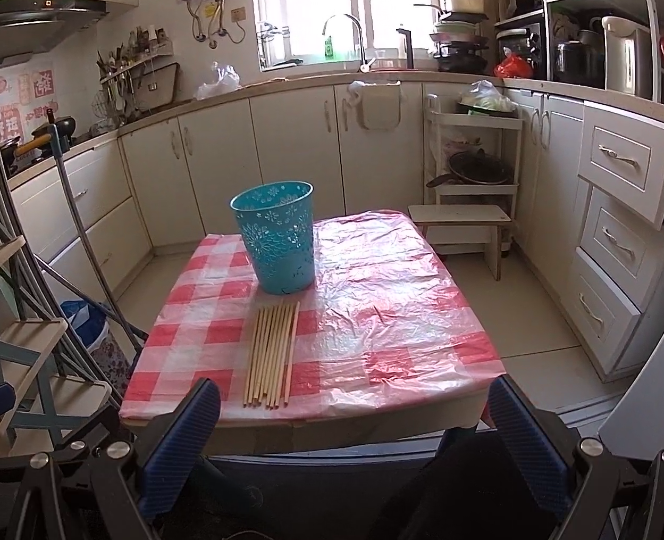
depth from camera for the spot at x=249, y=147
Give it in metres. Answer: About 1.387m
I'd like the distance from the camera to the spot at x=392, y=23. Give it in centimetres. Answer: About 149.4cm
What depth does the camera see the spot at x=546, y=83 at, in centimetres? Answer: About 80.1cm
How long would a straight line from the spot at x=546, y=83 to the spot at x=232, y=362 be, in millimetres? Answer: About 1211mm
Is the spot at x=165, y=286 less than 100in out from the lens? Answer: Yes
